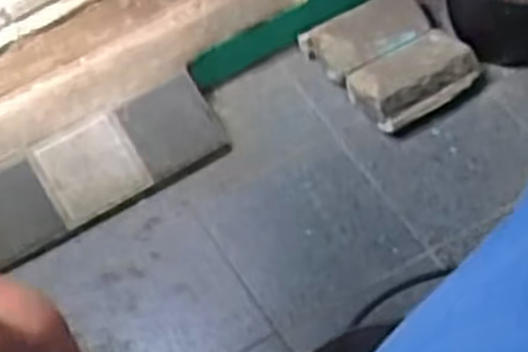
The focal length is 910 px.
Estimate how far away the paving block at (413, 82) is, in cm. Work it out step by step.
Edges: (360, 108), (469, 47)
True span ≈ 23.3 cm
Span in the image = √((469 − 360)² + (108 − 47)²) = 125 px
Depth = focal length × true span / span in the image = 910 × 23.3 / 125 = 169.6 cm
